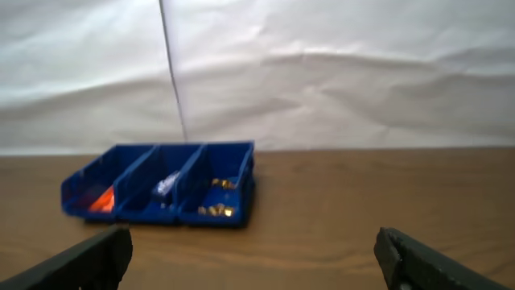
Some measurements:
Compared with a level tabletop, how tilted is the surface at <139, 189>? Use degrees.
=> 85 deg
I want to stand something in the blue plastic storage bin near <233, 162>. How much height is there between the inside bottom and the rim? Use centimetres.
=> 7.8 cm
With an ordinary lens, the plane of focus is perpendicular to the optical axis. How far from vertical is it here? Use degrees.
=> 24 deg
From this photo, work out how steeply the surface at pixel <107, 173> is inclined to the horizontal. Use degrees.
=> 87 deg
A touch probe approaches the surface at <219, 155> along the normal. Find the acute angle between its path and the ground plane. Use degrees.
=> 5 deg
